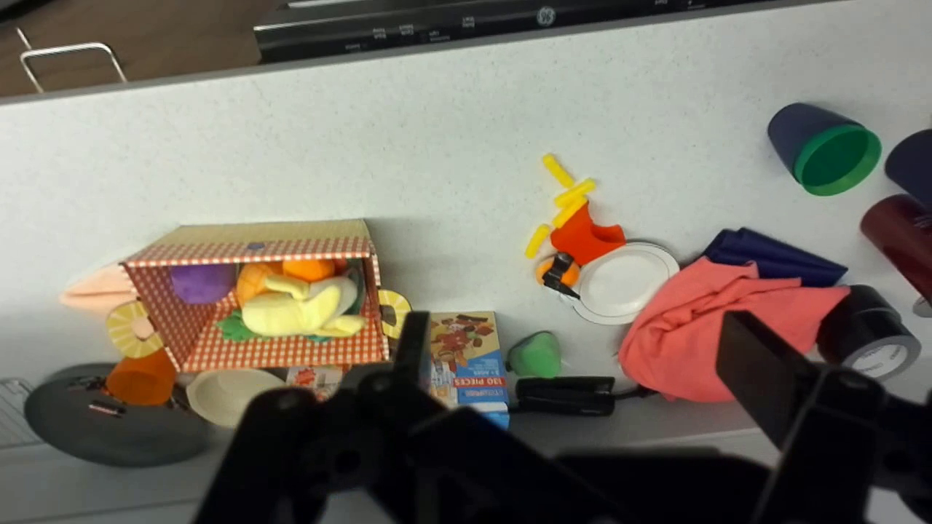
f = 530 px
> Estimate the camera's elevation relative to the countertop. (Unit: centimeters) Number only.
55.5
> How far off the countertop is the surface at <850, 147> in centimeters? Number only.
7.6
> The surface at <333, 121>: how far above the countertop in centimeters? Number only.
0.0
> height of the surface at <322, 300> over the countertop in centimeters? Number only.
13.7
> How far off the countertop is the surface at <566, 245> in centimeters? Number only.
1.9
